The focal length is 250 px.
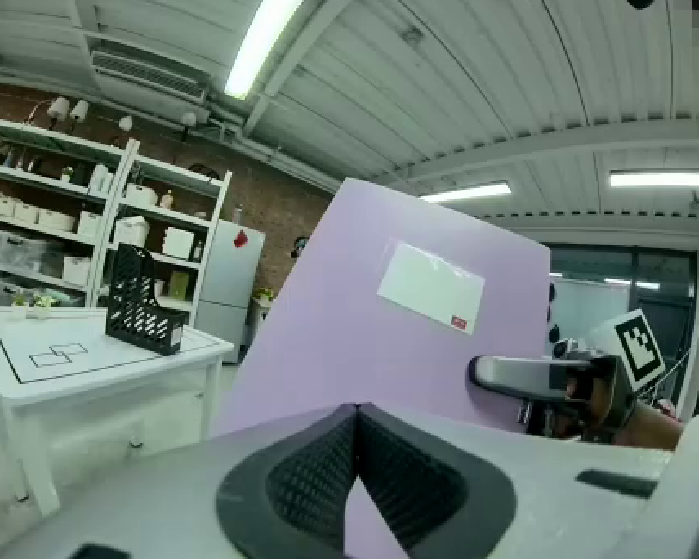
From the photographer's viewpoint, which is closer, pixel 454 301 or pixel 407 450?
pixel 407 450

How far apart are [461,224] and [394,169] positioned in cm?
352.7

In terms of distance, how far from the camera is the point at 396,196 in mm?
244

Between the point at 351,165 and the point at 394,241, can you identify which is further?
the point at 351,165

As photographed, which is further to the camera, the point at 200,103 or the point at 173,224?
the point at 173,224

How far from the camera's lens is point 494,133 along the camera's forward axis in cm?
206.8

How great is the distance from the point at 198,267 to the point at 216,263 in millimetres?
197

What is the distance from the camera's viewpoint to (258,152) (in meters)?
2.883

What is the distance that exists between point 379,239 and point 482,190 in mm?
2842

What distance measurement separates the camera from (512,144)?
2033 millimetres

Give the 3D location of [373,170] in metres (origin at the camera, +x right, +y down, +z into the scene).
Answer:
(0.357, -1.660, 3.585)

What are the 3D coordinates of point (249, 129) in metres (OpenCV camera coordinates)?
(-1.241, -1.850, 2.675)

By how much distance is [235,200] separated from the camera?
9.946 ft

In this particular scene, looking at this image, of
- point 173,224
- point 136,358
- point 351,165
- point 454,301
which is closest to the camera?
point 454,301

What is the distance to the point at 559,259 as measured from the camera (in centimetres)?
349.2

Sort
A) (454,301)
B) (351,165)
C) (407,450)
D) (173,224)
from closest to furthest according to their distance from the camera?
(407,450)
(454,301)
(173,224)
(351,165)

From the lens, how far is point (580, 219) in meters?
2.866

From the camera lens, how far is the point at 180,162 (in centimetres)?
256.4

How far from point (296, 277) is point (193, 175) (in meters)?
2.673

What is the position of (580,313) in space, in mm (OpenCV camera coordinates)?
(3632, 516, 3015)

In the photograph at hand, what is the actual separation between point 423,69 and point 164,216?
2.765 metres

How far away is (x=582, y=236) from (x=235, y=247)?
4942 millimetres

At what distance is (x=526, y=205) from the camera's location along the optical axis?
3192mm
